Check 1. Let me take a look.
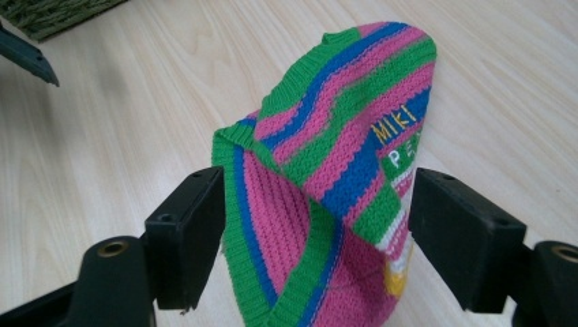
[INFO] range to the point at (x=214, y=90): 0.24 meters.
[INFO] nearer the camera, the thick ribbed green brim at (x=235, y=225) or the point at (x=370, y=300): The point at (x=370, y=300).
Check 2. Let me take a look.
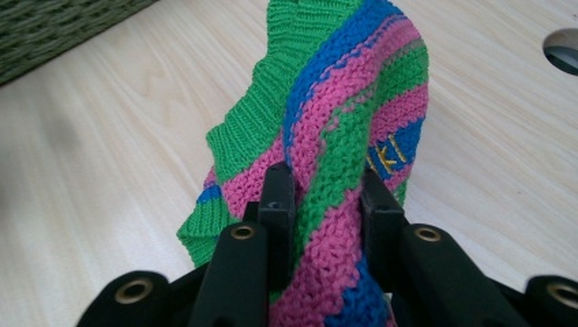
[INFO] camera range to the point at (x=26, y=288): 0.20 meters.
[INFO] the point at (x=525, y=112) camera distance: 0.20 meters.
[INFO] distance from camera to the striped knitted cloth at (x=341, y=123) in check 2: 0.08 meters.
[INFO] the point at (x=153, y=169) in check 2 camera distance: 0.22 meters.
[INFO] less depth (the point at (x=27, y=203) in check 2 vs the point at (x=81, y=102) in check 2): The point at (x=27, y=203) in check 2.
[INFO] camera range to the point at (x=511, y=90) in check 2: 0.21 meters.
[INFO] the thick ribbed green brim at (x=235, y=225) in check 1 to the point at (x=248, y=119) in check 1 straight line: 0.08 meters.
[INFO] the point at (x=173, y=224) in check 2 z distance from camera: 0.20 meters.
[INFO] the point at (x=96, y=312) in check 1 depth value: 0.05 meters.
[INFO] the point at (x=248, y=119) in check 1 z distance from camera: 0.22 meters.
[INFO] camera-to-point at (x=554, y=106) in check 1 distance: 0.20 meters.
